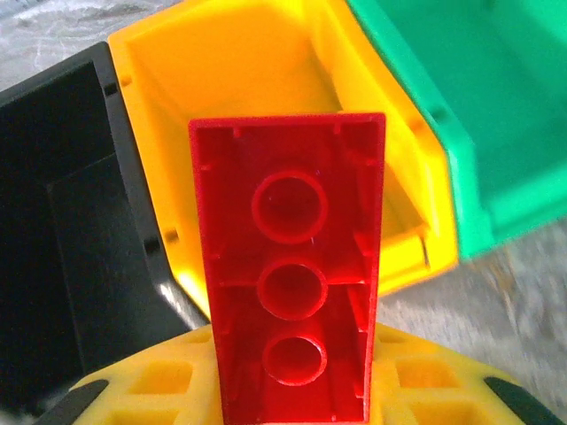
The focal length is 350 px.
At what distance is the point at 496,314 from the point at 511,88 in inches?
5.60

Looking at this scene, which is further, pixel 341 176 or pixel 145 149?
pixel 145 149

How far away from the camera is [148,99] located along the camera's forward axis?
17.9 centimetres

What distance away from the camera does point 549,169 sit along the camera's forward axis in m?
0.165

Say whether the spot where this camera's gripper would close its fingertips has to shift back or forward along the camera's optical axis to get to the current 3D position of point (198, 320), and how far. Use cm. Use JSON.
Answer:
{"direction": "forward", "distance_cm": 6.6}

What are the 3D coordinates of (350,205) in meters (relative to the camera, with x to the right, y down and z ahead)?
(0.012, -0.001, 0.069)

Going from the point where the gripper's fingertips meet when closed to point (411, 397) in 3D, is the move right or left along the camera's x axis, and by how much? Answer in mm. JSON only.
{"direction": "right", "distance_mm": 19}

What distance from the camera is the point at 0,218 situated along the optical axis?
0.721 feet

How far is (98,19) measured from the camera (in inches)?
11.99

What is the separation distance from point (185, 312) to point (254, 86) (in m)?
0.164

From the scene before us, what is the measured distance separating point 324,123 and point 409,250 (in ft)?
0.400

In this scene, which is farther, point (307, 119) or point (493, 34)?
point (493, 34)

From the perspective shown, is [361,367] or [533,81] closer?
[361,367]

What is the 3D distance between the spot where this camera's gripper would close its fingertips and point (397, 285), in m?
0.097

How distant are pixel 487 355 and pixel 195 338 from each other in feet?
0.573

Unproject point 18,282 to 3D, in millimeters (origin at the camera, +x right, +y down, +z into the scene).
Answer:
(-162, 42, 207)

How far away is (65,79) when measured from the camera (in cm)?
18.9

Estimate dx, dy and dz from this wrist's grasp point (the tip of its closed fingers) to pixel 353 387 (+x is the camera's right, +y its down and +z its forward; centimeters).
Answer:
(1.3, 0.3, -1.8)

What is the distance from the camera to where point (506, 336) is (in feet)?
0.616

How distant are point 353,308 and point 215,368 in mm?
31

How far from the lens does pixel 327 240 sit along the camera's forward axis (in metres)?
0.072

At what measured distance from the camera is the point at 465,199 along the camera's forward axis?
151mm

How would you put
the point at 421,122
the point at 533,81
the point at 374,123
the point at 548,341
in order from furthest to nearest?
the point at 533,81
the point at 548,341
the point at 421,122
the point at 374,123

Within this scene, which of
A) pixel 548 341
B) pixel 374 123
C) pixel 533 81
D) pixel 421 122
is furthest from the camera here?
pixel 533 81

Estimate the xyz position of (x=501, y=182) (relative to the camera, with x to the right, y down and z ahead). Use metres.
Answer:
(0.128, -0.018, 0.207)

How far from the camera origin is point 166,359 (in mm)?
71

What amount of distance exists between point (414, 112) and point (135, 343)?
208mm
